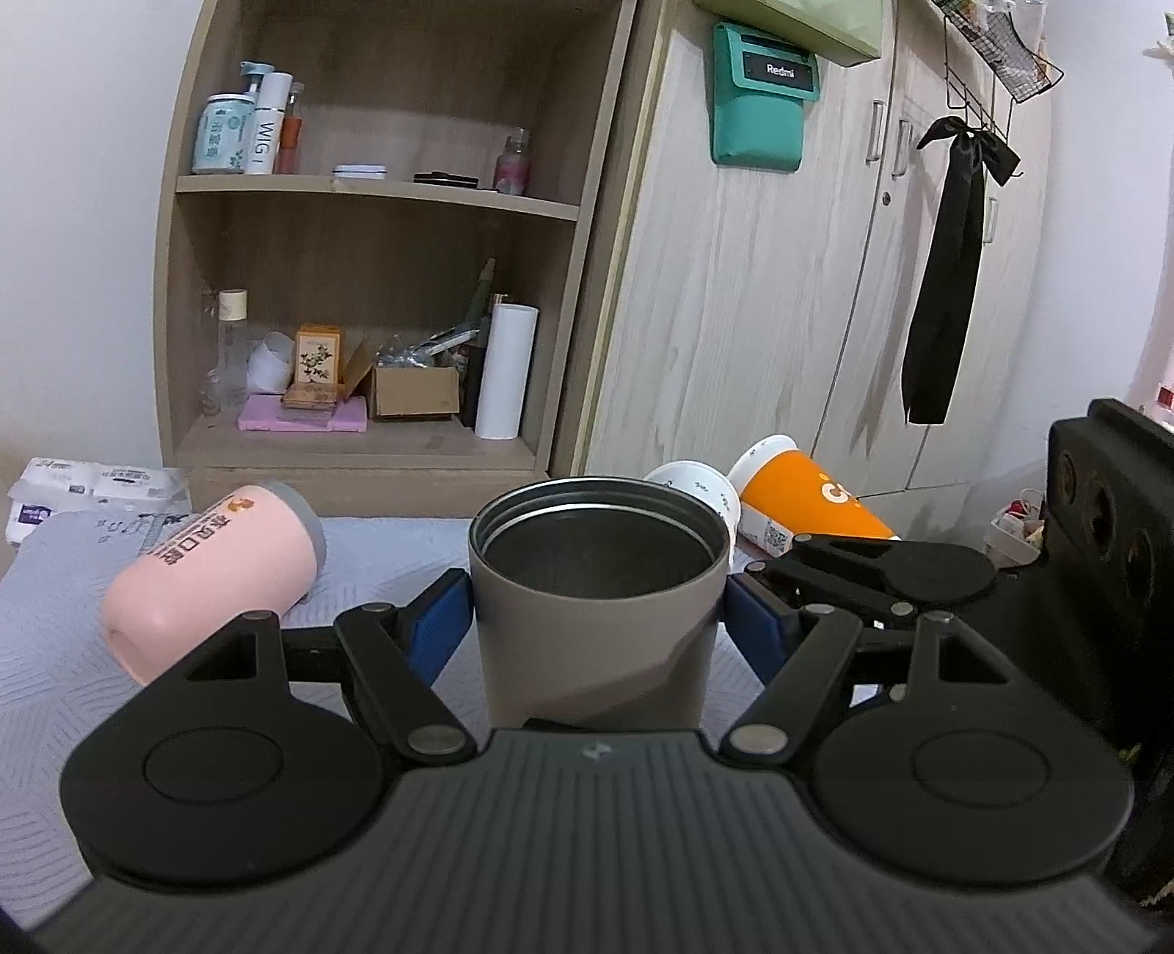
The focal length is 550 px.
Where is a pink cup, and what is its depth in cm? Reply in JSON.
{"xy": [254, 551], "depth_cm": 19.7}
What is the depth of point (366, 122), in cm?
65.0
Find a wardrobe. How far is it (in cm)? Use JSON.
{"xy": [768, 293], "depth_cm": 64.6}
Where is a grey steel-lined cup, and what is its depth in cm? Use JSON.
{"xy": [596, 577], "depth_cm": 17.1}
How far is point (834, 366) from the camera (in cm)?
74.5
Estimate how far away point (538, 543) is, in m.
0.166
